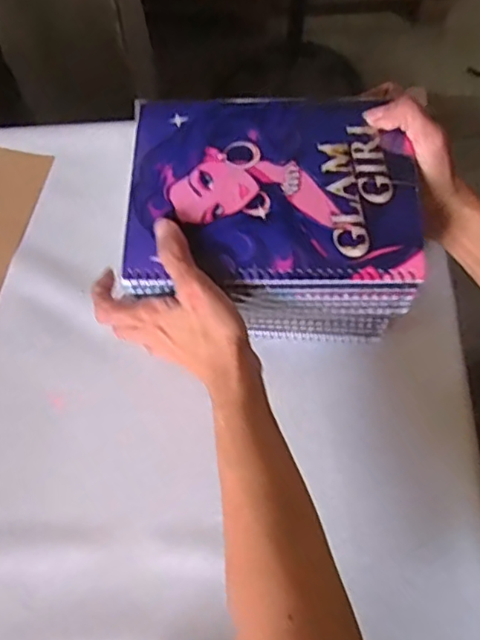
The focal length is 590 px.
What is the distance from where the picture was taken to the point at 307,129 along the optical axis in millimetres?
431

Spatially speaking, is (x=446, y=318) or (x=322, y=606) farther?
(x=446, y=318)

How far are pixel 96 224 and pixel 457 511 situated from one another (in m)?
0.387

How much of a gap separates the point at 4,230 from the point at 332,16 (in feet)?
4.770

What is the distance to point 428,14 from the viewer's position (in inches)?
64.95

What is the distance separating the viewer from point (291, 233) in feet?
1.304

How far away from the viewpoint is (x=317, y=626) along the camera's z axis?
29.3cm

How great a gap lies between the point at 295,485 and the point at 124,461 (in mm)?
168

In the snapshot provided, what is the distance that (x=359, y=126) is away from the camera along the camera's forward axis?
0.430m

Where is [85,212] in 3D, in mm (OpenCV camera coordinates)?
(-147, -101, 551)

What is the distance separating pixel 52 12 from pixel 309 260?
974mm

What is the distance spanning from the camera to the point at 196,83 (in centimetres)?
163.6

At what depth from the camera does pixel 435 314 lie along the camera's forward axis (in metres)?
0.485

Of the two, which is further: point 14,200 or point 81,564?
point 14,200

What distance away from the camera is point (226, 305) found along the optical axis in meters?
0.376

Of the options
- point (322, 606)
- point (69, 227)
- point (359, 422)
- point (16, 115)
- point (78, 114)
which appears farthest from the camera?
point (16, 115)

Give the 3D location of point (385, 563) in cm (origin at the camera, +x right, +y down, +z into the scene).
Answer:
(10.5, 17.7, 42.5)

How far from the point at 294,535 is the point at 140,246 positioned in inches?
8.33

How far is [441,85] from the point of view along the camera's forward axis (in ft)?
5.425

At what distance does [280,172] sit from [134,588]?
12.55 inches

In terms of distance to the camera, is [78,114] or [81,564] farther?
[78,114]

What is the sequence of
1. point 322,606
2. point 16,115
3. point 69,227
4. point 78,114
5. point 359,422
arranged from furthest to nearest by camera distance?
point 16,115 > point 78,114 > point 69,227 > point 359,422 > point 322,606

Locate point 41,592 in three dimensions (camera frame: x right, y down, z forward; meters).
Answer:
(-0.150, 0.206, 0.421)
